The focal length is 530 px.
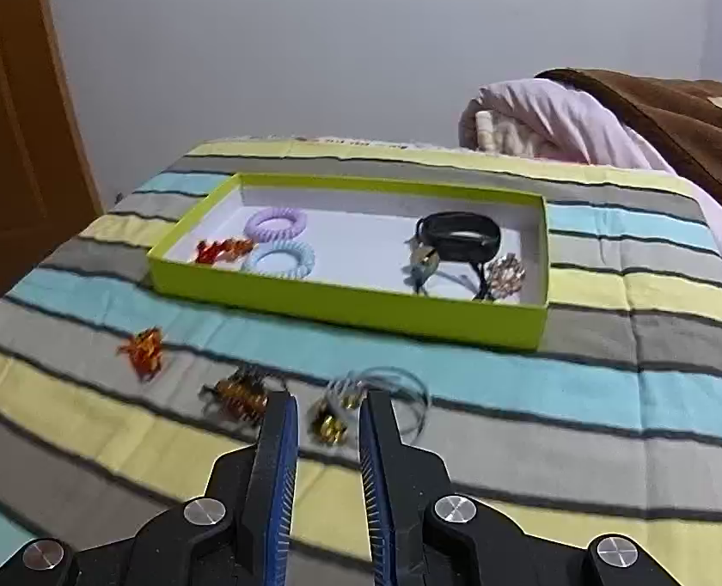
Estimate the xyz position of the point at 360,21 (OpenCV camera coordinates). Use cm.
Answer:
(0.8, -73.7, 130.4)

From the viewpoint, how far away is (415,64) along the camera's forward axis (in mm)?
1403

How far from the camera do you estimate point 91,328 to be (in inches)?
13.99

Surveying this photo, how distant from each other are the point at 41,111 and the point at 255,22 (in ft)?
2.004

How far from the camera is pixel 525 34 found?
1.394m

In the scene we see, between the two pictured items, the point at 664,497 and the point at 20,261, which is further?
the point at 20,261

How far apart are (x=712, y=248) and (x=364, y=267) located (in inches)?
12.17

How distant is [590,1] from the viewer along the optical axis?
135.2cm

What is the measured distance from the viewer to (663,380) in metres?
0.283

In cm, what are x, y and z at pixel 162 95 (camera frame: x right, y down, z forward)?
(-55.0, -55.0, 132.8)

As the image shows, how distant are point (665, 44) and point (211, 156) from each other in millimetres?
1664

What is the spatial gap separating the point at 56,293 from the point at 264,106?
3.737 ft

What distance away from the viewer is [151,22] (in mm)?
1204

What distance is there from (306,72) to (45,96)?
705 mm

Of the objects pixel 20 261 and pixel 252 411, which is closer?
pixel 252 411

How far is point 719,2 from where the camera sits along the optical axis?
4.557 ft

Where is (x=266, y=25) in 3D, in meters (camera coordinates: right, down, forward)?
(-0.245, -0.715, 1.268)

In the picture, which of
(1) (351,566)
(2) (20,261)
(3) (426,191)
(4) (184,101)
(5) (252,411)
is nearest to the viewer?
(1) (351,566)

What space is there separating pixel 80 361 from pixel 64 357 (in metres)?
0.015

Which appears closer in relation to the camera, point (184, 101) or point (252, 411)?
point (252, 411)

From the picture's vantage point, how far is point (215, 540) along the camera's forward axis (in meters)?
0.072

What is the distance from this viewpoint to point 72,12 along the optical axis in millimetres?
1136

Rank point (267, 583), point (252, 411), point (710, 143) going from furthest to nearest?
point (710, 143) > point (252, 411) > point (267, 583)
